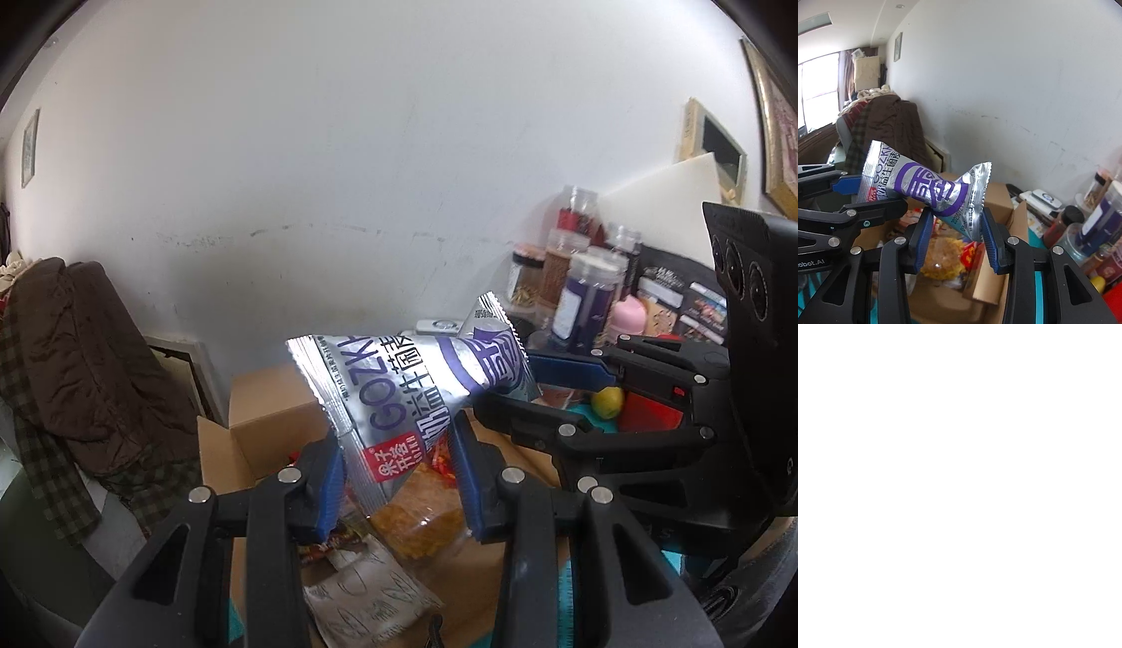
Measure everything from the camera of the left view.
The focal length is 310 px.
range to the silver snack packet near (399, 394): 4 inches
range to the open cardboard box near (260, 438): 10 inches
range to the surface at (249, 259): 21 inches
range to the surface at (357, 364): 4 inches
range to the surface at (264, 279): 22 inches
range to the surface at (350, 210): 19 inches
